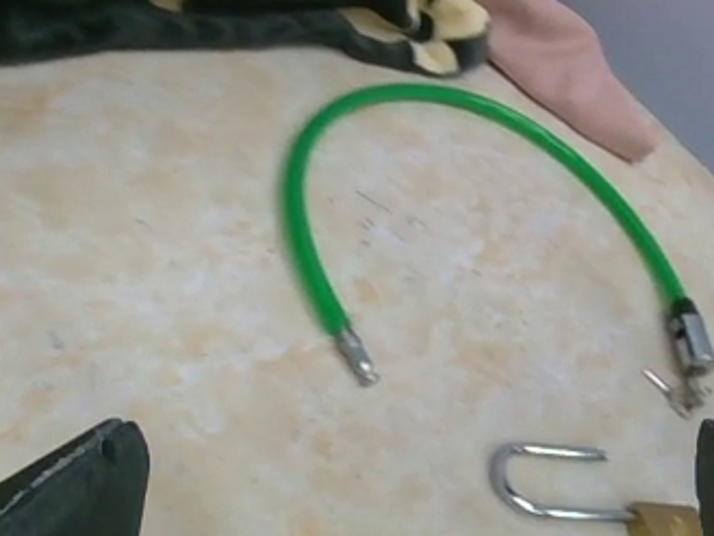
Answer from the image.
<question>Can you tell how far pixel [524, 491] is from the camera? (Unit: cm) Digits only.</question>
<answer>48.0</answer>
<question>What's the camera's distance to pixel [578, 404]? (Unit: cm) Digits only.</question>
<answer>54.2</answer>
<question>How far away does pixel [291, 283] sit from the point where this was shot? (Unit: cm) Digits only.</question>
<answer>51.0</answer>
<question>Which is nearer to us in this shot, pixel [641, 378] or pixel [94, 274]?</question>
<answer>pixel [94, 274]</answer>
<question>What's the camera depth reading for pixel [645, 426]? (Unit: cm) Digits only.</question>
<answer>55.3</answer>
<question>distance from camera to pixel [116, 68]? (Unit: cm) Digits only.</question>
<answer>56.6</answer>
